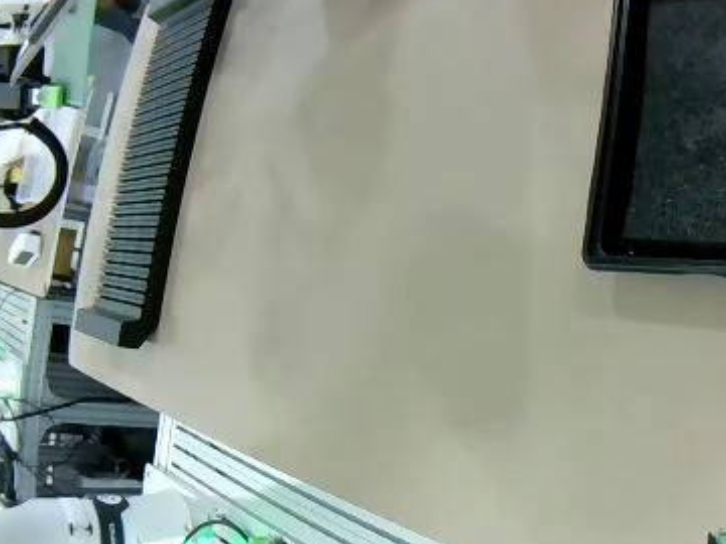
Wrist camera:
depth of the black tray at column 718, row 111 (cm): 36
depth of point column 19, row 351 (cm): 194
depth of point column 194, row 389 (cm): 76
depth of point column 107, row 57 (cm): 445
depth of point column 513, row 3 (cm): 51
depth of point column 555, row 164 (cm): 45
